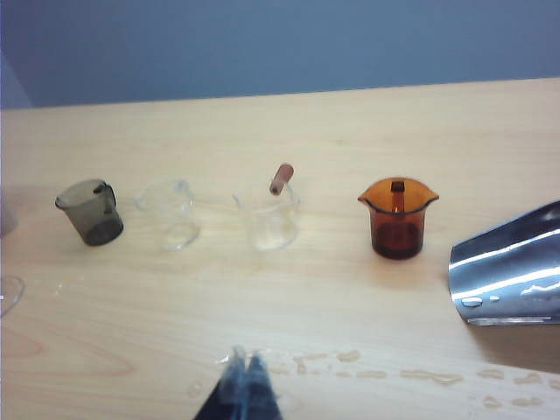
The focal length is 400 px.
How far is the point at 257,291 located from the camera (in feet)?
1.27

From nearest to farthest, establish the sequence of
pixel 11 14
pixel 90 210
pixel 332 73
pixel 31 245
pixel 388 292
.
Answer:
1. pixel 388 292
2. pixel 90 210
3. pixel 31 245
4. pixel 332 73
5. pixel 11 14

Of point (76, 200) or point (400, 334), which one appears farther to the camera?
point (76, 200)

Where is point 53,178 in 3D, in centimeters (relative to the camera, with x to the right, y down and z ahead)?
(-37.9, -5.0, 65.7)

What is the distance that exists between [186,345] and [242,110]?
49.8 centimetres

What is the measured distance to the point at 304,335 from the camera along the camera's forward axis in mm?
340

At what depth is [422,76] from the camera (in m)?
0.75

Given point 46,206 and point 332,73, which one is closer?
point 46,206

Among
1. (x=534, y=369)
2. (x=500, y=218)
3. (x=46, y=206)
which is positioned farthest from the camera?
(x=46, y=206)

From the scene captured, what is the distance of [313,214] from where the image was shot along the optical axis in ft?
1.53

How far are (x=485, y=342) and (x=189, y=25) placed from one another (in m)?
0.78

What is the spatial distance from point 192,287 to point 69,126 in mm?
605

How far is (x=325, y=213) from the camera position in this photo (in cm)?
46.6

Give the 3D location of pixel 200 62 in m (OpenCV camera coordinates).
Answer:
(-0.181, -0.314, 0.859)

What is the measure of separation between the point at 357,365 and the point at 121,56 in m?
0.87

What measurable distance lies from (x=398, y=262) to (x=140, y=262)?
28.1cm

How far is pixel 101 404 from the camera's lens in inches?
12.62

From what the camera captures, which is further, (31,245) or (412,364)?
(31,245)

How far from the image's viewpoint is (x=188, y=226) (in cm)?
49.1

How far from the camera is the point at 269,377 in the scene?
1.032ft

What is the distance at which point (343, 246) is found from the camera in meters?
0.42

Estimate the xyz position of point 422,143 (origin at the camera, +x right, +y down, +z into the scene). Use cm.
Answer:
(19.0, -9.1, 55.2)

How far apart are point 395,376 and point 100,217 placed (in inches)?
14.50
